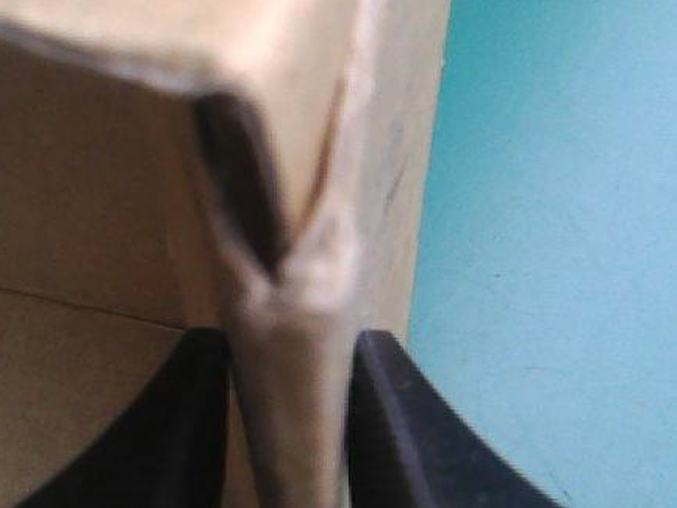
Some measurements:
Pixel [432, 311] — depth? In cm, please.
It's roughly 25.9cm from the lens.
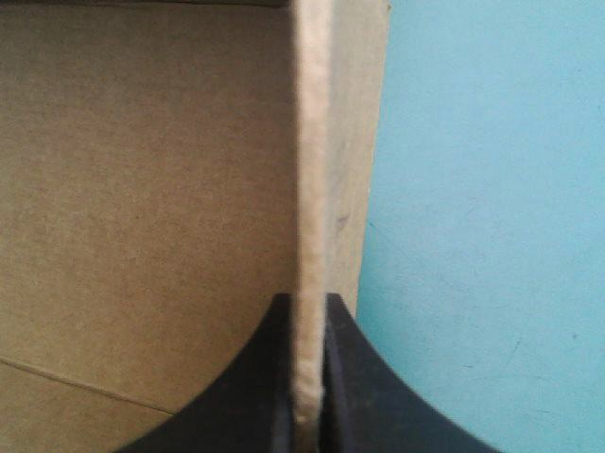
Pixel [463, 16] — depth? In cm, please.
It's roughly 38.1cm from the lens.
